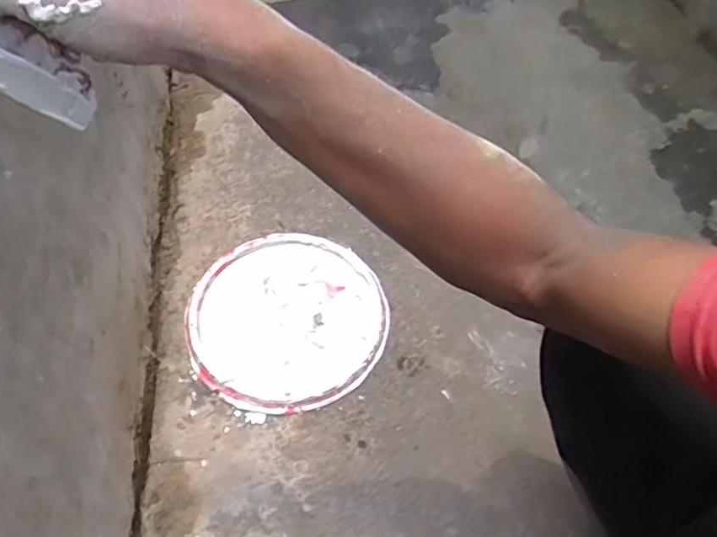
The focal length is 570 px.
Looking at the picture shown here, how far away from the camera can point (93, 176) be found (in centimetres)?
68.6

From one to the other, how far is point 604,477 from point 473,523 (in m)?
0.287

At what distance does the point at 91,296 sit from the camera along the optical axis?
24.36 inches

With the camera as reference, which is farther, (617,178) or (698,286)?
(617,178)

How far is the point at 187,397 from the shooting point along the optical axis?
2.655 ft

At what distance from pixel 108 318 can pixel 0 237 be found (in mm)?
242

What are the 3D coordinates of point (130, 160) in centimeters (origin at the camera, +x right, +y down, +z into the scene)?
(-35.0, -16.6, 85.5)

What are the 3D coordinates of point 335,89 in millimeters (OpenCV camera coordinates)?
(-11, -87, 276)

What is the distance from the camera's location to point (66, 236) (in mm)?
576

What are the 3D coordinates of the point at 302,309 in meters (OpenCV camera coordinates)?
(-0.088, 0.064, 0.879)

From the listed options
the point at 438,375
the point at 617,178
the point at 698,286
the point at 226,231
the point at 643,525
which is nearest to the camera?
the point at 698,286

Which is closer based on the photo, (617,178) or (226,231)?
(226,231)

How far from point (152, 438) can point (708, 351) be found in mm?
692

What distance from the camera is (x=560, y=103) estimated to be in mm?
1156

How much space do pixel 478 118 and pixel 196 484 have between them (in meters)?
0.923

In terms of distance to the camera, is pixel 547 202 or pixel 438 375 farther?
pixel 438 375

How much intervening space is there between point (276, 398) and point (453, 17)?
1.066 meters

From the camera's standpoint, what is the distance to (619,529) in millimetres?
501

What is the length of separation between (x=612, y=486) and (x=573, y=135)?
2.705ft

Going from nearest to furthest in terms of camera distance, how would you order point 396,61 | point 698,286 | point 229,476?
point 698,286, point 229,476, point 396,61

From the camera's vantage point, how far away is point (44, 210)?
1.740 ft

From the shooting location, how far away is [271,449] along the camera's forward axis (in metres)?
0.771

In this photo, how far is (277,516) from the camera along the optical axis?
723 mm
